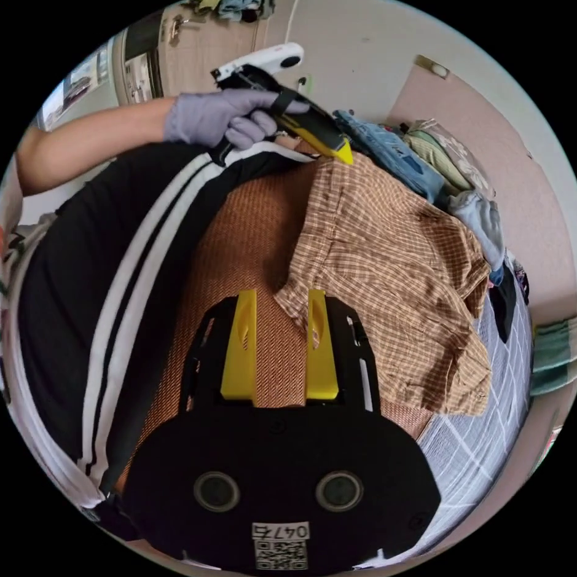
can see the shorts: True.
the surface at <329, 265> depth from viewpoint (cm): 24.3
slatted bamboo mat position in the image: Not in frame.
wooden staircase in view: False.
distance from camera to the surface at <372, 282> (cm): 25.2
